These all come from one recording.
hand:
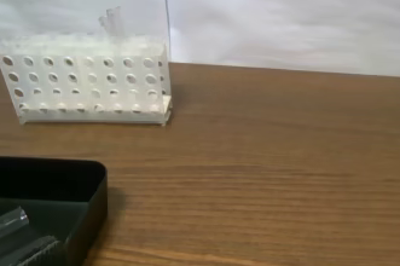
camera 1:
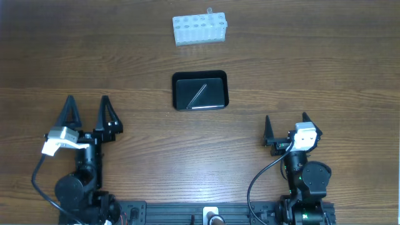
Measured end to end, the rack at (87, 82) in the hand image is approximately 0.19 m.
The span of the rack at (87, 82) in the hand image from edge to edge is 0.10 m.
